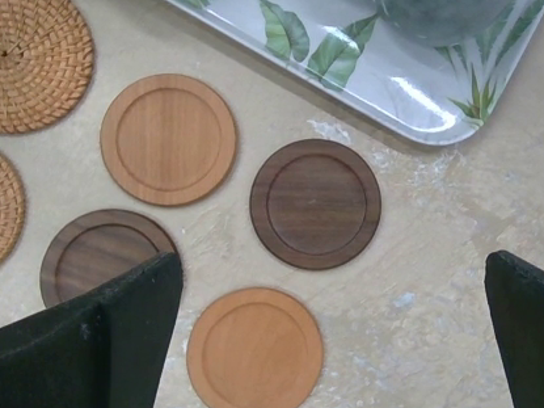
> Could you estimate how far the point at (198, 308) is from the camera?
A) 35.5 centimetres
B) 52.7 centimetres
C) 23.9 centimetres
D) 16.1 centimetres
A) 35.5 centimetres
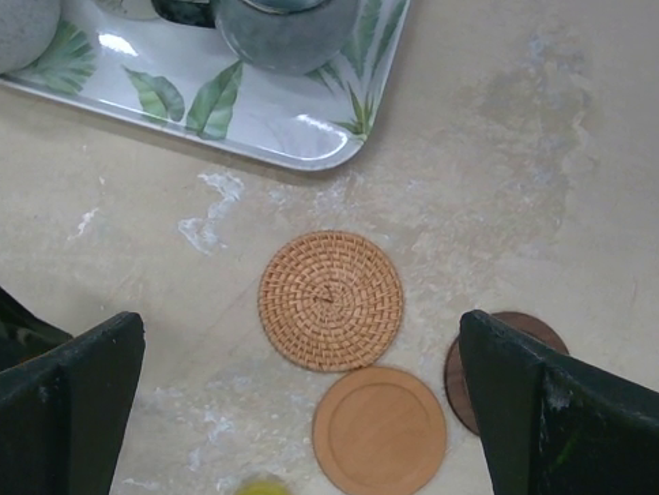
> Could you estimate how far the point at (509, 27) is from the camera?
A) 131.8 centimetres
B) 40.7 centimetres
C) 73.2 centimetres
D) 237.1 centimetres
B) 40.7 centimetres
